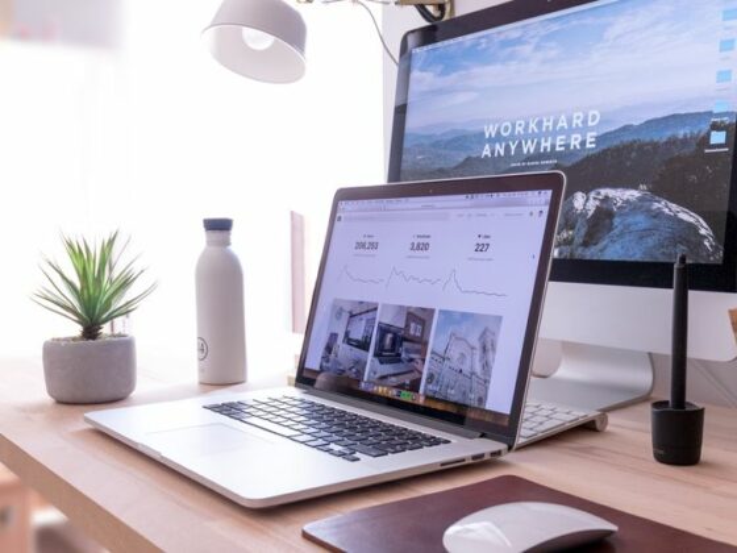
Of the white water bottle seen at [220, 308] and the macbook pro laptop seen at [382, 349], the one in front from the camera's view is the macbook pro laptop.
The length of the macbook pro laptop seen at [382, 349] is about 17 in.
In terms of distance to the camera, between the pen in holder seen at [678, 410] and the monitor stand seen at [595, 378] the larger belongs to the monitor stand.
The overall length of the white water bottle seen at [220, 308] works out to 7 in.
